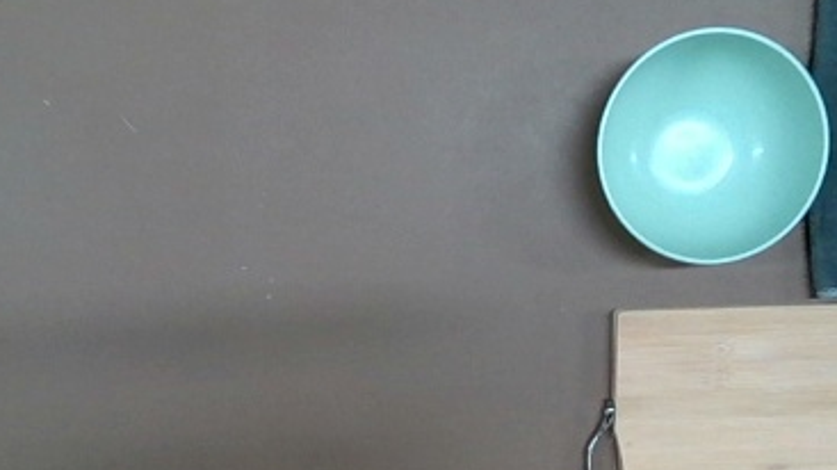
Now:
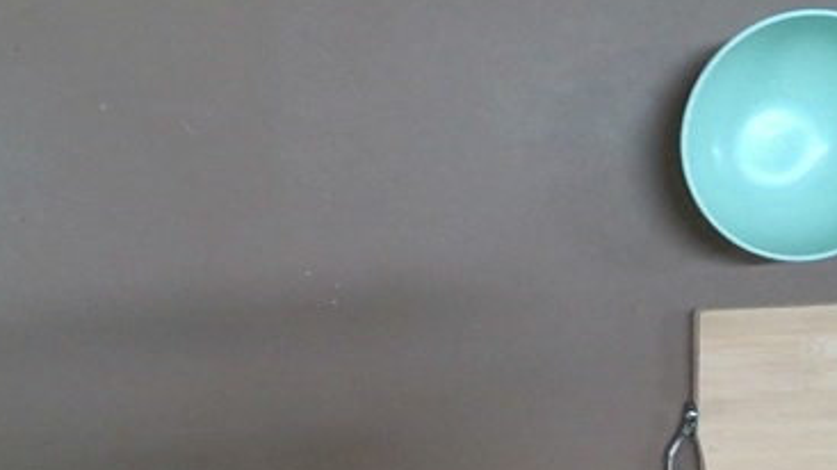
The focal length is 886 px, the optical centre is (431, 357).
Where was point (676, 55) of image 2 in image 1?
[597, 67]
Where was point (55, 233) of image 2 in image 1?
out of view
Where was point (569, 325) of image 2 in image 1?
[493, 322]
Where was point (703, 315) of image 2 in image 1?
[622, 316]
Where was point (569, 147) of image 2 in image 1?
[495, 152]
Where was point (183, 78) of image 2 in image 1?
[125, 77]
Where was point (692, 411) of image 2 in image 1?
[610, 408]
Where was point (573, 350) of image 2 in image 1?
[498, 346]
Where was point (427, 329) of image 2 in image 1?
[358, 324]
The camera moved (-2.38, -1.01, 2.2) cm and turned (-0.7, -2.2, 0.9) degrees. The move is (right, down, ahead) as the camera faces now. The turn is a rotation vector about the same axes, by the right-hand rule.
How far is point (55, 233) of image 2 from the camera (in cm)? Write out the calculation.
Match in image 1: out of view, so can't triangulate
Depth by eye ~ 56.3 cm
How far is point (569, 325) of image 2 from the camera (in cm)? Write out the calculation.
Match in image 1: (493, 322)
Lens distortion: small
Corrected for the turn = (493, 322) rotated by (0.7, 2.2, -0.9) degrees = (527, 310)
Parallax in x = 527 - 569 = -42 px
Pixels from centre = 527 - 431 = 96 px
Depth = (focal length * move right - pixels from centre * move ahead) / parallax = (886 * (-2.38) - 96 * 2.2) / (-42) = (-2108.68 - 211.2) / (-42) = -2319.88 / (-42) = 55.2 cm
